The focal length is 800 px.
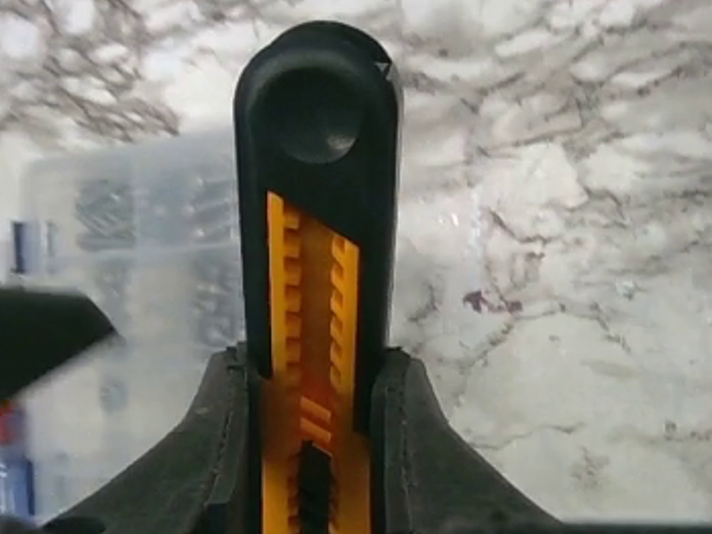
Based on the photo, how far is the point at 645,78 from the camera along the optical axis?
1.030 ft

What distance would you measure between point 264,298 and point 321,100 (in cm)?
3.4

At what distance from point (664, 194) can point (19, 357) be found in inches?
9.35

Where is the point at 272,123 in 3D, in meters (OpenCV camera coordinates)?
(-0.012, -0.021, 0.117)

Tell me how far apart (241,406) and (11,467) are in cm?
37.4

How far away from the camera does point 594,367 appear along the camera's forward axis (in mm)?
320

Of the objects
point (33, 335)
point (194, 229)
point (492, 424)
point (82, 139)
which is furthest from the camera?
point (82, 139)

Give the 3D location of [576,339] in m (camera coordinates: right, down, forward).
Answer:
(0.090, 0.029, 0.324)

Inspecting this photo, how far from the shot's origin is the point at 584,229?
0.323 m

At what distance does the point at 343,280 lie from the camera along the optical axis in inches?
4.99

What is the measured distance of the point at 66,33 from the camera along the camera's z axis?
0.439 m

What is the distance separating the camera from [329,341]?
134 millimetres

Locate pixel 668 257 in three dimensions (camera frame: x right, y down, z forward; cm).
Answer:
(12.2, -0.4, 31.0)

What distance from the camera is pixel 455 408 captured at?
34.4 cm

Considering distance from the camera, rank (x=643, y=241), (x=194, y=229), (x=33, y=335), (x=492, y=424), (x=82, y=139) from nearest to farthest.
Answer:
(x=33, y=335) < (x=643, y=241) < (x=492, y=424) < (x=194, y=229) < (x=82, y=139)

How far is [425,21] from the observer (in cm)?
35.3

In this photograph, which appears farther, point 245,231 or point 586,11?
point 586,11

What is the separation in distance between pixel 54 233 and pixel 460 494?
36.2cm

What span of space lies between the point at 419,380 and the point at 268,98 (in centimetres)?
5.0

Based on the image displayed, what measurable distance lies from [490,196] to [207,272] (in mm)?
144

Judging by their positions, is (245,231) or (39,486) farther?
(39,486)

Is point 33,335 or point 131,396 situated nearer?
point 33,335

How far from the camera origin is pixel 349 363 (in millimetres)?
134
